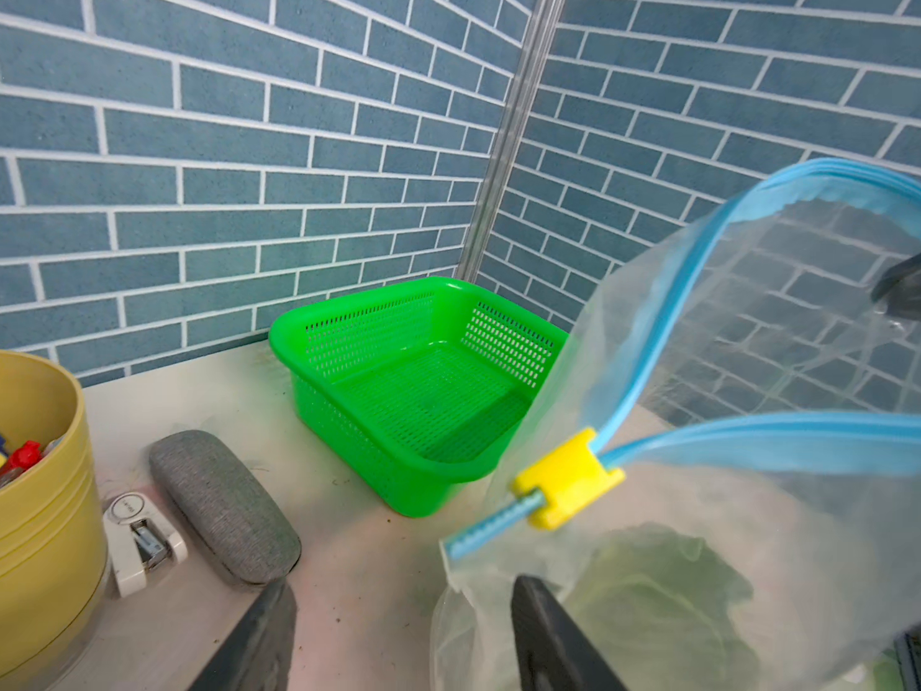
Turning the image 90 degrees counterclockwise, in which half would the white stapler at (140,532) land, top or bottom?
A. bottom
B. top
A
Would the part of the grey case at (222,506) be in the half of this photo touching the neighbouring image if the neighbour went on the right?
A. yes
B. no
B
If this photo were cropped to just its right half, would most of the grey case at (222,506) survive the crop?
A. yes
B. no
B
